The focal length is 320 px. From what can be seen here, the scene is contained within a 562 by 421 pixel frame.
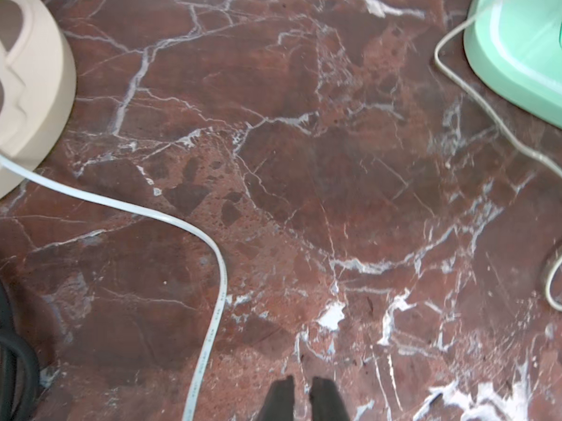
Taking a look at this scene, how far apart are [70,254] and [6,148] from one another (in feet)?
0.242

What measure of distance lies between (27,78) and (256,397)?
0.822 feet

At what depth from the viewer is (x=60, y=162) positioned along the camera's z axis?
0.769 feet

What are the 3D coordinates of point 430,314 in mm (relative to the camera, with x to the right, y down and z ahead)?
(108, 70, 219)

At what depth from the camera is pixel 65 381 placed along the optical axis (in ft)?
0.617

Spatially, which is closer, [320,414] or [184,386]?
[320,414]

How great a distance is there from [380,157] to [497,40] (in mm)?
173

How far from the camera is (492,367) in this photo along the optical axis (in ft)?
0.689

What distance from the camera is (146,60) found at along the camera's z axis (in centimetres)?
27.2

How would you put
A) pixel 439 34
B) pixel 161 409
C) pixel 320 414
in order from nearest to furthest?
pixel 320 414
pixel 161 409
pixel 439 34

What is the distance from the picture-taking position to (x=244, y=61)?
0.282 meters

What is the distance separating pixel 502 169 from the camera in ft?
0.883

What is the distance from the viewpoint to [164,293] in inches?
8.24

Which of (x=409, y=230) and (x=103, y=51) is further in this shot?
(x=103, y=51)

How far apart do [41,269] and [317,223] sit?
0.181 meters

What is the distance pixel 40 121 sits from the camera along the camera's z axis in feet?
0.731

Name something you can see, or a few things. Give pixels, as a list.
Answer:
- black cord (7, 376)

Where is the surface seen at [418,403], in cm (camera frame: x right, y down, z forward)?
(9.0, 11.8, 19.8)
